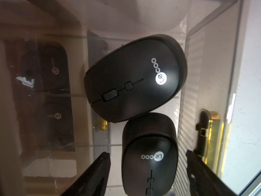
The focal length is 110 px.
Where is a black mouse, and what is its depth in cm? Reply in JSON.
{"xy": [150, 162], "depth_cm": 10.3}
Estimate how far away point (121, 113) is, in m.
0.10
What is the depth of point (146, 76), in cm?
9.5
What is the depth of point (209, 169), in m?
0.07
